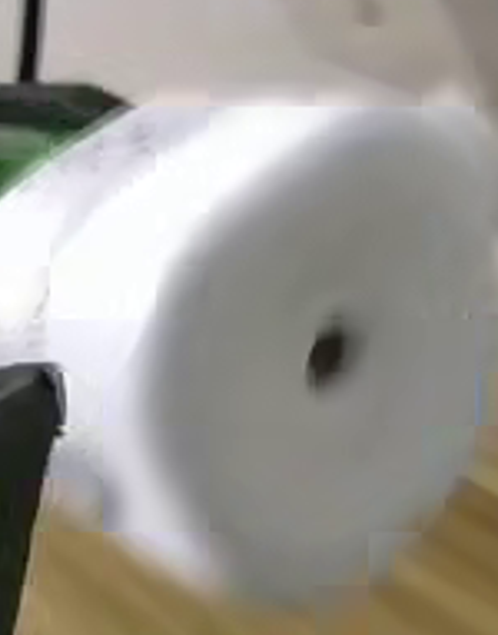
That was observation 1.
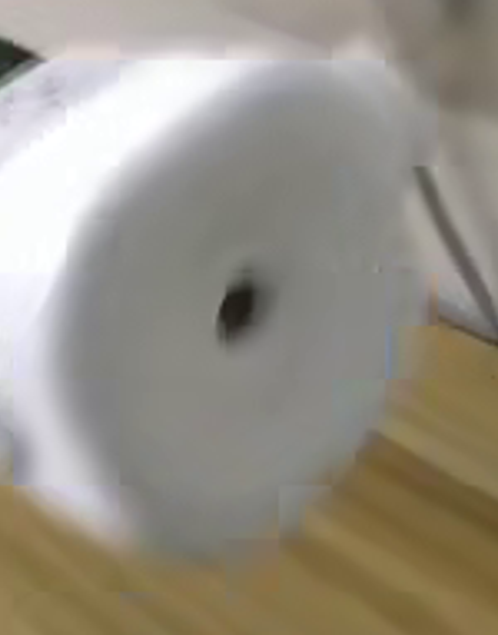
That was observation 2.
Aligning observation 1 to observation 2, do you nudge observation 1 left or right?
Left.
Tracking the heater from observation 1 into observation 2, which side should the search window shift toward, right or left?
Left.
